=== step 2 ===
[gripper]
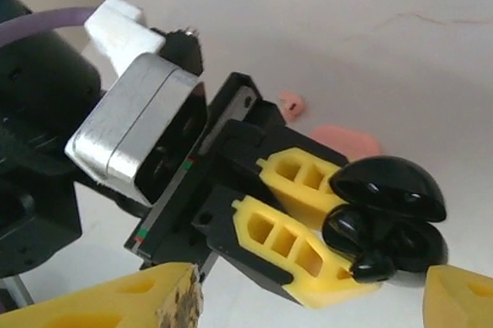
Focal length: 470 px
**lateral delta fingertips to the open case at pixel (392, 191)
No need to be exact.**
right 30 millimetres

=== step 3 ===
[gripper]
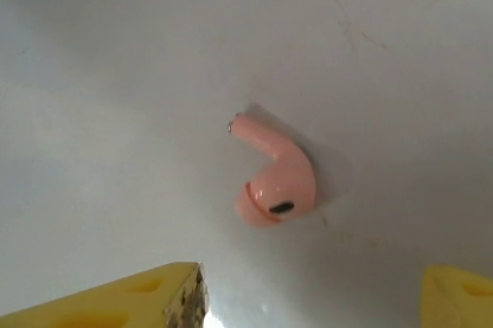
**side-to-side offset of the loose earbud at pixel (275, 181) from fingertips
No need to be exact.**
left 9 millimetres

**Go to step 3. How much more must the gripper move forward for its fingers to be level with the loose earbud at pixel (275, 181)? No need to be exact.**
25 millimetres

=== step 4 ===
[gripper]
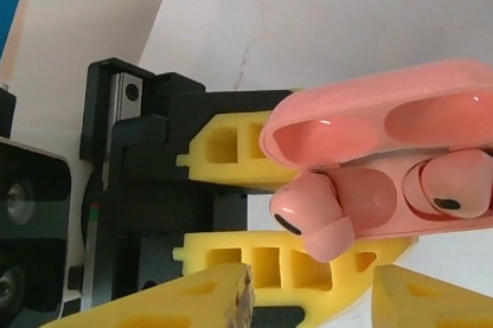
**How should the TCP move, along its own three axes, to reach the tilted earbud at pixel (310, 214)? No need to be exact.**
left 0 millimetres, up 10 millimetres, forward 11 millimetres

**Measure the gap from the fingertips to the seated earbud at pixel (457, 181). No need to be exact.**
36 millimetres

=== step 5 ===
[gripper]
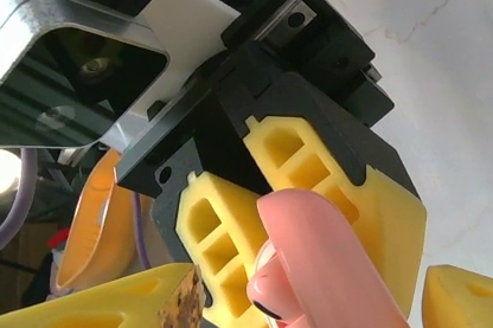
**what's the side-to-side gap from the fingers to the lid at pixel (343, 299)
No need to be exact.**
right 5 millimetres

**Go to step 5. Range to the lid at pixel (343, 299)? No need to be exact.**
79 millimetres

